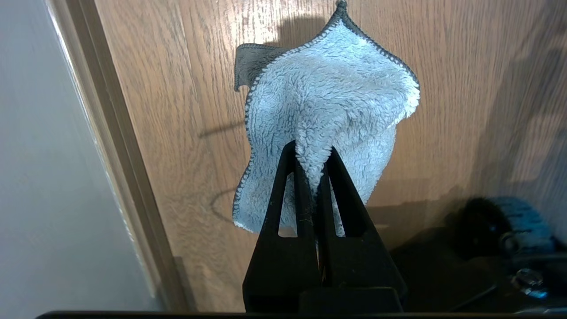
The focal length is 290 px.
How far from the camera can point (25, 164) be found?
30.9cm

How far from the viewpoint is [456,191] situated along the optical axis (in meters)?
0.538

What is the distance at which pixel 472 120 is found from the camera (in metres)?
0.481

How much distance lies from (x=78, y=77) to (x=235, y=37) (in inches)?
8.72

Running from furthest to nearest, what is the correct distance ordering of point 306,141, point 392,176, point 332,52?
point 392,176
point 332,52
point 306,141

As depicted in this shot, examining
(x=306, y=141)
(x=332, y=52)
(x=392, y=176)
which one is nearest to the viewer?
(x=306, y=141)

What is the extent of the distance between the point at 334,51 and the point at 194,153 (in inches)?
15.94

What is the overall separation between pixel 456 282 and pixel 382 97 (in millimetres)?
362

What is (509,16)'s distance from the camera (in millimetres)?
416

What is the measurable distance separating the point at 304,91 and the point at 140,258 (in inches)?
19.99

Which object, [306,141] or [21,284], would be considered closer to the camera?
[306,141]

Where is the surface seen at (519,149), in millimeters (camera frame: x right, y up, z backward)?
(409, 26, -502)

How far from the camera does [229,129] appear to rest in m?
0.490

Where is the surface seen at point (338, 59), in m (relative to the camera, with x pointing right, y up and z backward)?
(0.027, 0.055, -0.150)

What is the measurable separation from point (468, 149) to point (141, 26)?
57.0 cm

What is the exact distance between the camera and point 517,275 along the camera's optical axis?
1.132ft

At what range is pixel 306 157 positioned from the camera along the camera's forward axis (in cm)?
11.6

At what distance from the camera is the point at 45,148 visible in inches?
13.22

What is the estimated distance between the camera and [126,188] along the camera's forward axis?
46.5 cm

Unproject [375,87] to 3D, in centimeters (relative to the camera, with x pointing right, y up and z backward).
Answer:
(4.3, 3.6, -13.6)

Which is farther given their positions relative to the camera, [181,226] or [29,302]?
[181,226]

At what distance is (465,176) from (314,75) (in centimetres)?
50.4

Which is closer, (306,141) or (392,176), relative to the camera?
(306,141)
